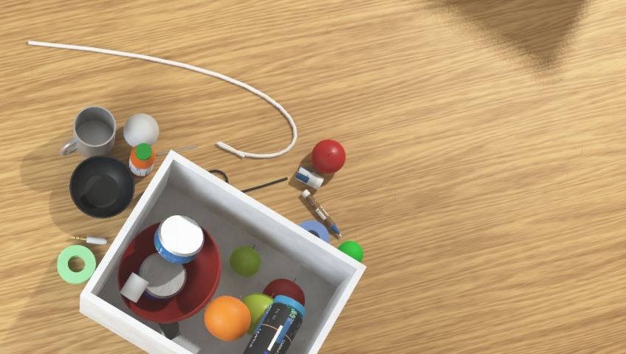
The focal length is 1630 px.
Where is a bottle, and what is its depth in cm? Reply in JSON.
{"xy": [142, 160], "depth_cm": 294.7}
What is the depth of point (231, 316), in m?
2.832
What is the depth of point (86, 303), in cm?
282.6
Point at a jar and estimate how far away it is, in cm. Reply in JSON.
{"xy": [277, 327], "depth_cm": 283.1}
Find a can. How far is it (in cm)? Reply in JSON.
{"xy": [162, 277], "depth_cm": 290.1}
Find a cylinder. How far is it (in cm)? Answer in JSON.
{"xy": [133, 287], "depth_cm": 285.6}
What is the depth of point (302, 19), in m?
3.167
